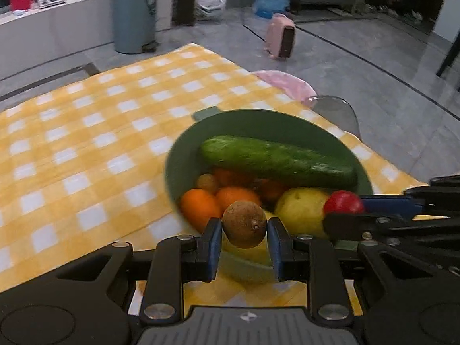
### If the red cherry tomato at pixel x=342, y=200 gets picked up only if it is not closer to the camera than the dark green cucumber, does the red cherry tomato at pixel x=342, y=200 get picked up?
no

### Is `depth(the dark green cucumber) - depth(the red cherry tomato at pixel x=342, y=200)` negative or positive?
positive

